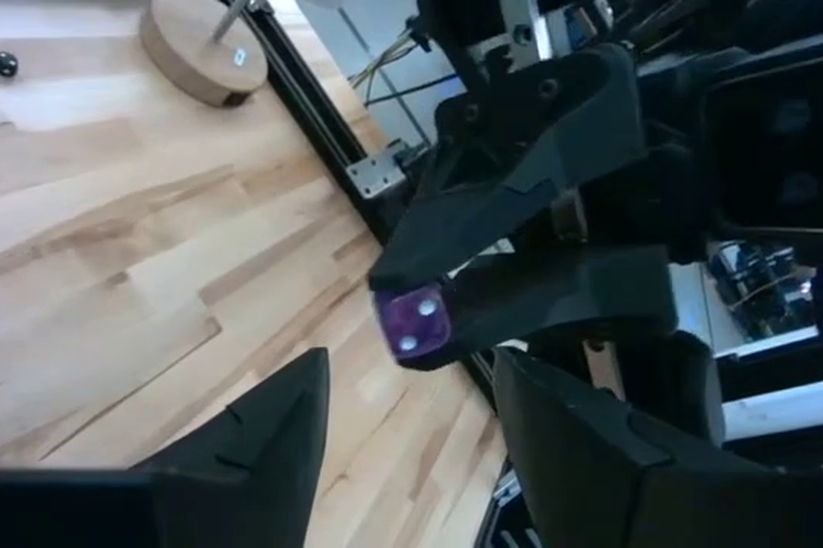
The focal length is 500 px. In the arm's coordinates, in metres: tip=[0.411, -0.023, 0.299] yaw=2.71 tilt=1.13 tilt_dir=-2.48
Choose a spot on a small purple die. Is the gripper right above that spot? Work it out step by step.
Small purple die: pixel (412, 323)
Spot straight below the gripper: (417, 364)
Gap right in the image ~ -0.009 m
Gap up in the image ~ 0.003 m
Image right, in the arm's axes = (cos(yaw), sin(yaw)) = (cos(2.71), sin(2.71)) = (-0.908, 0.418)
Image up, in the arm's axes = (-sin(yaw), cos(yaw)) = (-0.418, -0.908)
Move = gap right * image right + gap up * image up = -0.009 * (-0.908, 0.418) + 0.003 * (-0.418, -0.908) = (0.007, -0.006) m
New position = tip + move = (0.411, -0.023) + (0.007, -0.006) = (0.418, -0.029) m
Length of the move = sqrt(0.007**2 + (-0.006)**2) = 0.009 m
Lined up (within 0.02 m)? 0.009 < 0.02, so yes
